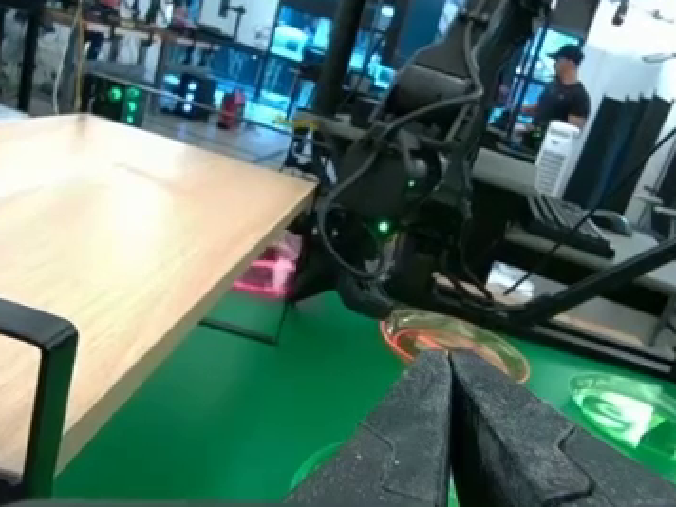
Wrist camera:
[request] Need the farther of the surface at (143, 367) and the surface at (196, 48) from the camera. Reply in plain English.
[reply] Looks like the surface at (196, 48).
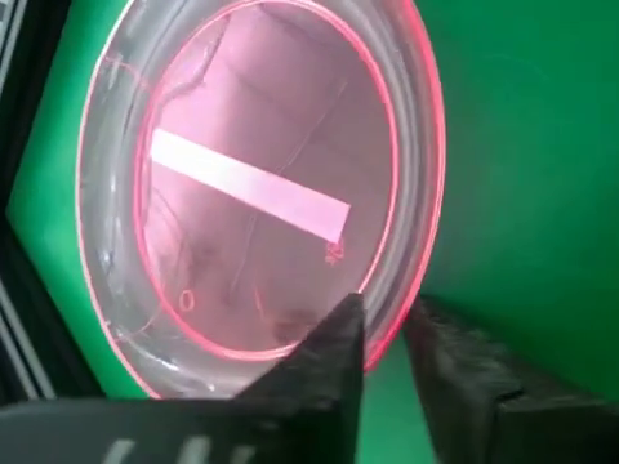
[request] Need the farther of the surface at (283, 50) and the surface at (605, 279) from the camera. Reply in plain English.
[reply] Looks like the surface at (283, 50).
